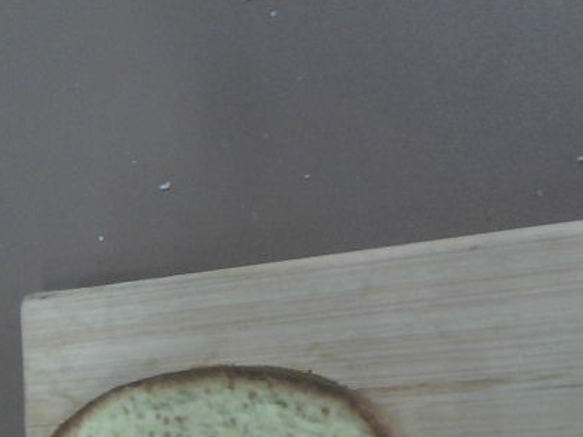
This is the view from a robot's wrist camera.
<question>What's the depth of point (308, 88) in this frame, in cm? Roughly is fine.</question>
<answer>22 cm</answer>
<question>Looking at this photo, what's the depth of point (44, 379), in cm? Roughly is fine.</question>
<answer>21 cm</answer>
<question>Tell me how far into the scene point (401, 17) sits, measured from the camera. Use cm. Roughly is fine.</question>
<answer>21 cm</answer>
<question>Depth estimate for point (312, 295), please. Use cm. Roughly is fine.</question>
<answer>19 cm</answer>
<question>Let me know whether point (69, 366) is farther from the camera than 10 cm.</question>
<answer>yes</answer>
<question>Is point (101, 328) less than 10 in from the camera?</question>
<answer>yes</answer>
